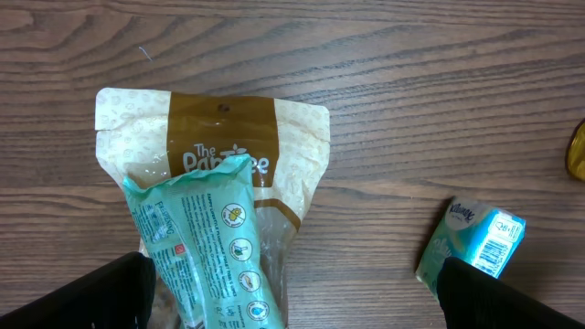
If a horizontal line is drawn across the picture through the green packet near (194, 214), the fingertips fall below it.
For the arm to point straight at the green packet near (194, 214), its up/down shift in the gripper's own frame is 2.1 centimeters down.
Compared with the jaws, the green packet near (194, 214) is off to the left.
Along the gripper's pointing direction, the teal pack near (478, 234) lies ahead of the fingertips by 8.4 centimeters.
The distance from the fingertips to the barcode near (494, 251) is 16.4 centimeters.
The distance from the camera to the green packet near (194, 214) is 15.8 centimeters.
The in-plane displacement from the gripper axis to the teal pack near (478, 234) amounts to 12.2 centimeters right and 5.4 centimeters down.
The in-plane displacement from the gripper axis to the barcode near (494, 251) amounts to 13.1 centimeters right and 6.2 centimeters down.
